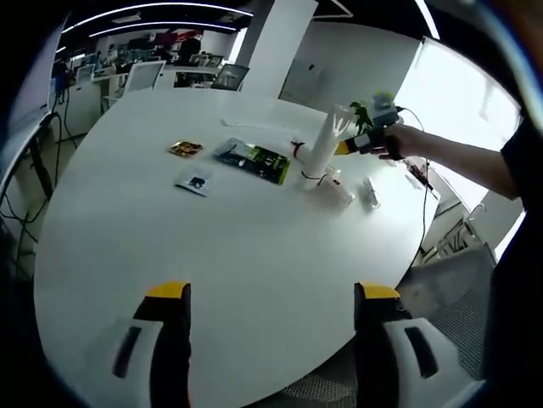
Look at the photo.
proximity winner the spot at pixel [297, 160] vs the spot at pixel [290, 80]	the spot at pixel [297, 160]
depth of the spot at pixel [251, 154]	393 millimeters
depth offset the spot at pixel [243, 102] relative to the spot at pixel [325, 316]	570 millimeters
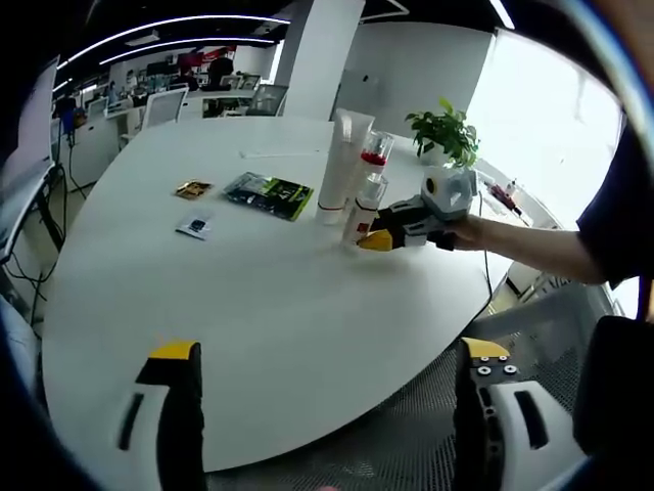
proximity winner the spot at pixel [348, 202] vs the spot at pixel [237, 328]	the spot at pixel [237, 328]
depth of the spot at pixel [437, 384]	193 millimeters
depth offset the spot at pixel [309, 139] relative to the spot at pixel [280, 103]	-977 millimeters
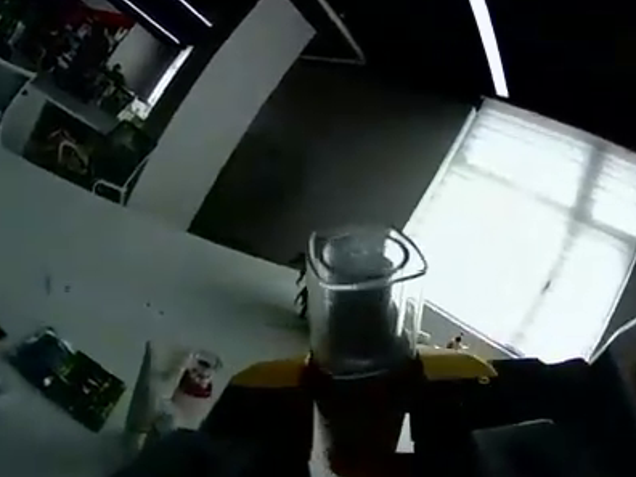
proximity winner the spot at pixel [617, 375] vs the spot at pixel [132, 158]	the spot at pixel [617, 375]
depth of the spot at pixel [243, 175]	3766 millimeters
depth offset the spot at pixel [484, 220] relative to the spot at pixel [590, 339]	681 millimeters
